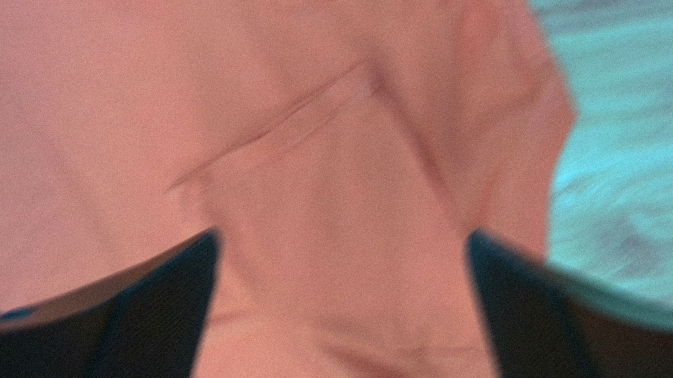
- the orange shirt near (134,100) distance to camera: 266 mm
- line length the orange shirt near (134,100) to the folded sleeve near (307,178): 122 mm
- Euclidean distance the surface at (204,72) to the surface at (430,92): 138 mm
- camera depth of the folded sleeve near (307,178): 261 mm
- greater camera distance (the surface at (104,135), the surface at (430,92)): The surface at (104,135)
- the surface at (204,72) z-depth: 255 mm
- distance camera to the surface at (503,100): 234 mm
